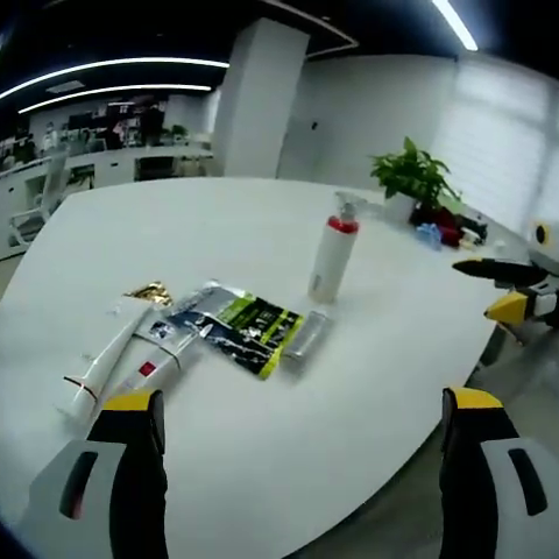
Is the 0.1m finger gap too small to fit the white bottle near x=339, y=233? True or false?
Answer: false
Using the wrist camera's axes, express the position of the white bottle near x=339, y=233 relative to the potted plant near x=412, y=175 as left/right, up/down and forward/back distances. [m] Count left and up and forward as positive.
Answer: +0.442, -0.407, -0.573
